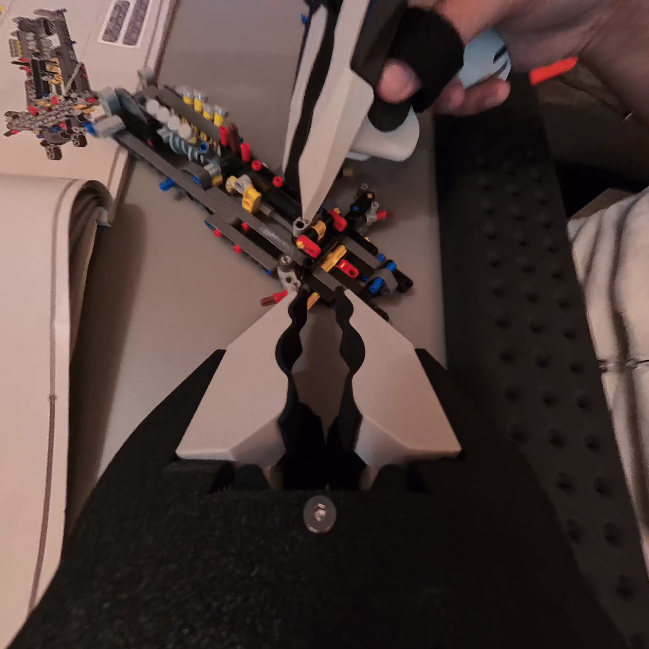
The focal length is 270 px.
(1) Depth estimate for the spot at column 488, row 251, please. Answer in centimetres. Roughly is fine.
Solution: 18 centimetres
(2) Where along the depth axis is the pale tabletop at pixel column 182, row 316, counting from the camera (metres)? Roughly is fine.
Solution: 0.16 metres
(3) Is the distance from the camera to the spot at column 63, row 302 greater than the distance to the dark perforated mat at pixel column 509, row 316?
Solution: no
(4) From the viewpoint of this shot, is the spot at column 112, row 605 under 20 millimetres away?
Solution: no
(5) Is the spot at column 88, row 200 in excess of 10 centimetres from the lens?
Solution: yes
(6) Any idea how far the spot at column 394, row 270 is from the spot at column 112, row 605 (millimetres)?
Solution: 169 millimetres
